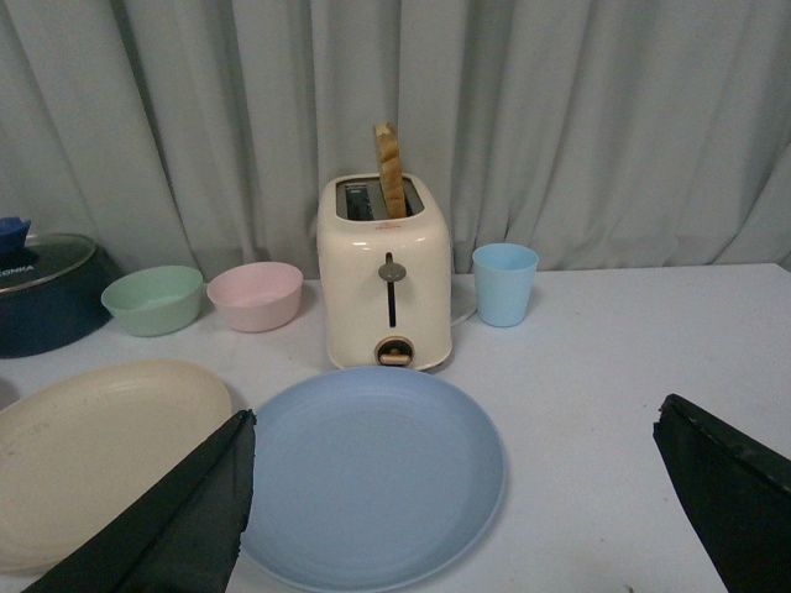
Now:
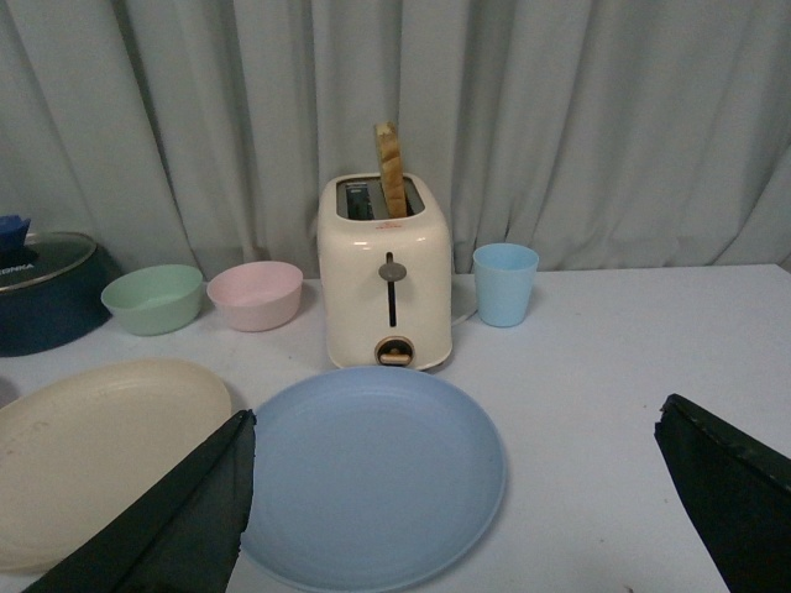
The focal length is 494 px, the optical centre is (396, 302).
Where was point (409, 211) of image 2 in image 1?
[409, 212]
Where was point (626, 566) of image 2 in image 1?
[625, 565]
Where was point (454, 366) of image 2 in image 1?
[454, 366]
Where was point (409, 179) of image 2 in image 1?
[408, 180]
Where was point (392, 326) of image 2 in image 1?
[392, 327]
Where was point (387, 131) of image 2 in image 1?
[386, 132]
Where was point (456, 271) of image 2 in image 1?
[456, 271]
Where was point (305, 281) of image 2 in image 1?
[305, 281]
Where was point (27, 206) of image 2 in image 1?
[27, 208]
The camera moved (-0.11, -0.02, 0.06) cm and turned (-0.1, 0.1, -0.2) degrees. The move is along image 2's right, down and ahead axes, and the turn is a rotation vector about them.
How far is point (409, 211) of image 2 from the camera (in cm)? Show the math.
Match in image 1: (409, 212)
Lens distortion: small
Corrected for the turn = (409, 212) rotated by (0.1, -0.1, 0.2) degrees = (408, 211)
Parallax in x = 408 - 409 = -1 px, too small to triangulate
Estimated depth ≈ 52.4 cm
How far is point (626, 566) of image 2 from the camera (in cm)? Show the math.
Match in image 1: (625, 565)
Lens distortion: small
Corrected for the turn = (625, 565) rotated by (0.1, -0.1, 0.2) degrees = (623, 564)
Parallax in x = 623 - 626 = -3 px, too small to triangulate
Estimated depth ≈ 34.3 cm
